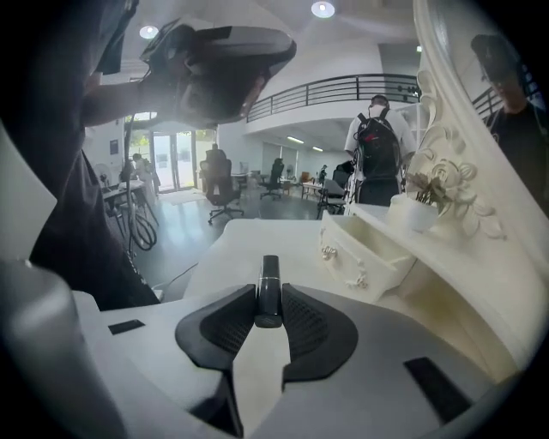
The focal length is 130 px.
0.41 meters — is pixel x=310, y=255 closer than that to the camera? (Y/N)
Y
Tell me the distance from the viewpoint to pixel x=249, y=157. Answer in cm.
Around 496.4 centimeters
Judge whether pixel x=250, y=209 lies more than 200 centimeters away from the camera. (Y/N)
Y
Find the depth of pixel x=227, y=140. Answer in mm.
Around 4291 millimeters
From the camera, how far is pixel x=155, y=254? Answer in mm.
Around 1216 millimeters
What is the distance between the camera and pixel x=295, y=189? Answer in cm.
Around 469.8 centimeters
